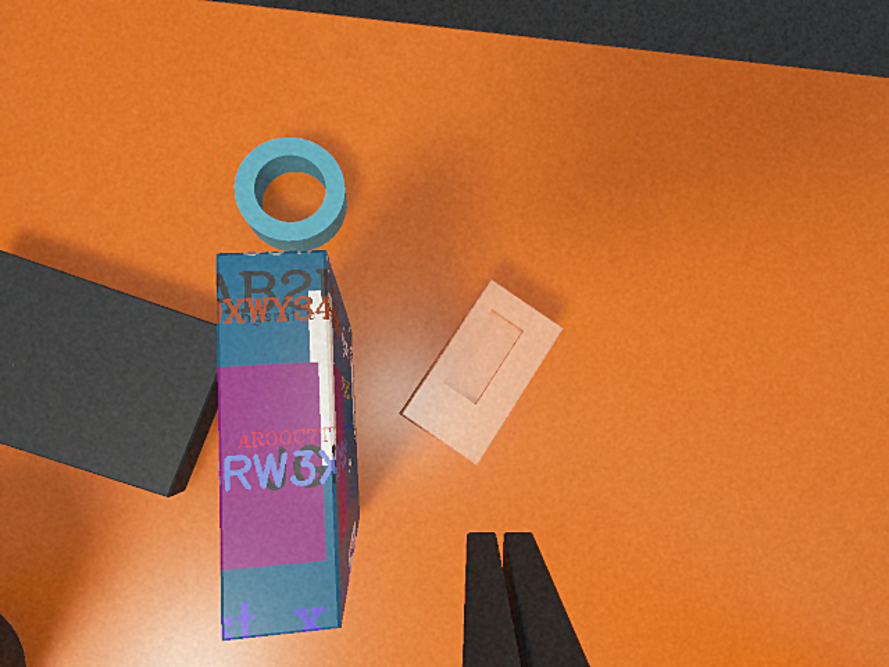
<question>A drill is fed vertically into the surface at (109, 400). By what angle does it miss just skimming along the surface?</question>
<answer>Approx. 90 degrees.</answer>
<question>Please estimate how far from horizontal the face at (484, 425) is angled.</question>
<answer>Approx. 0 degrees.</answer>
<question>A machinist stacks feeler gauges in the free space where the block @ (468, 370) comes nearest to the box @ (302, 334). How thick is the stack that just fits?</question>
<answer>Approx. 2.0 cm.</answer>
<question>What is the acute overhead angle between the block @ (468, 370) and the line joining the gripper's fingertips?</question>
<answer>Approx. 56 degrees.</answer>
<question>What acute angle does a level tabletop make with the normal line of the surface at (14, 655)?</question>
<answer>Approx. 0 degrees.</answer>
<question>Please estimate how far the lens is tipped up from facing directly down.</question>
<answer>Approx. 10 degrees.</answer>
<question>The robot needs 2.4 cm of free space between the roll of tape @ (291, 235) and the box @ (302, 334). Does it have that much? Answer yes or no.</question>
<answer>Yes.</answer>
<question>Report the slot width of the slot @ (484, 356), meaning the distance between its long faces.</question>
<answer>Approx. 1.7 cm.</answer>
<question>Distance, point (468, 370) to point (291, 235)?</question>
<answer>Approx. 10.0 cm.</answer>
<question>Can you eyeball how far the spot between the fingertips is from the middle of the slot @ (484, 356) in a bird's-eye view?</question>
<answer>Approx. 5.6 cm.</answer>
